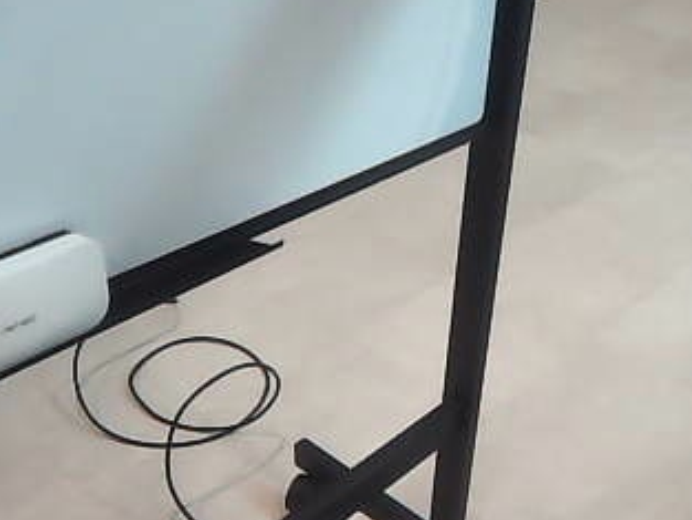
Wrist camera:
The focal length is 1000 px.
How much distance separates the camera from the surface at (500,428) (metres)?
1.56 meters.

Give me the direct distance from the surface at (500,428) to the surface at (208,140). [metres]
1.01 meters.

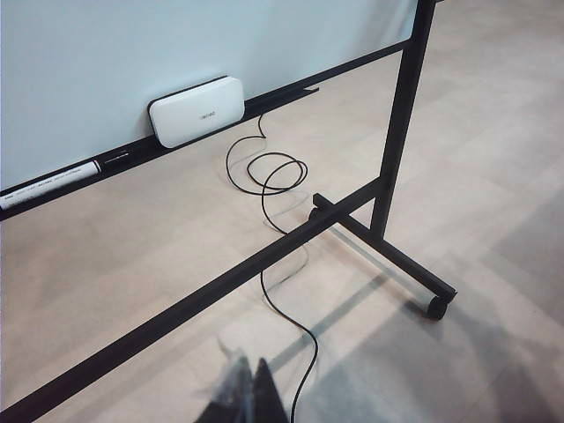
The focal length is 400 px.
How much distance separates the camera from the thin white stick at (48,183) (metres)?
0.45 meters.

Give me the direct distance from the thin white stick at (48,183) to the surface at (331,136). [metres]
1.44 meters.

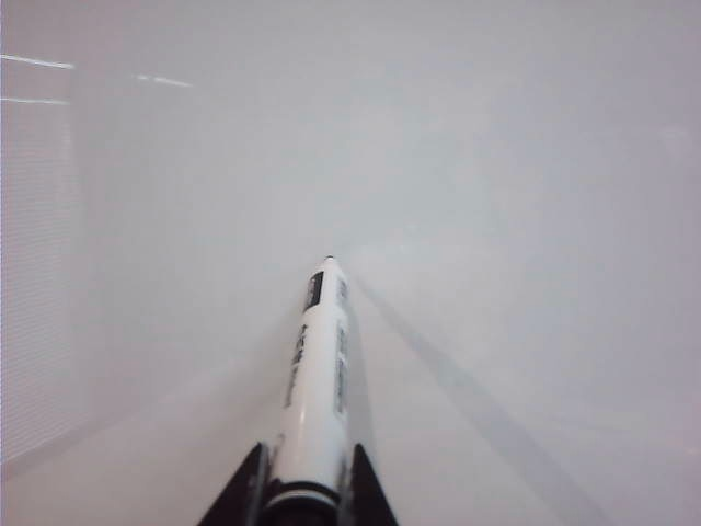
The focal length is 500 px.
How much distance separates the camera from the surface at (353,501) (metres)?
0.08 meters.

Give me the direct distance from the surface at (287,490) to the surface at (353,501). [metres]
0.01 meters.

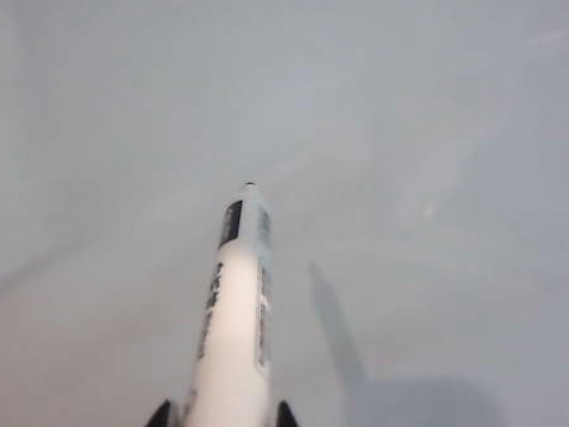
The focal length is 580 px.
How much distance separates the camera from the very large glossy pale-white whiteboard at (402,76) (metres)?
0.27 meters.

Give me the direct distance from the surface at (468,193) to the very large glossy pale-white whiteboard at (402,76). [metres]
0.06 meters.

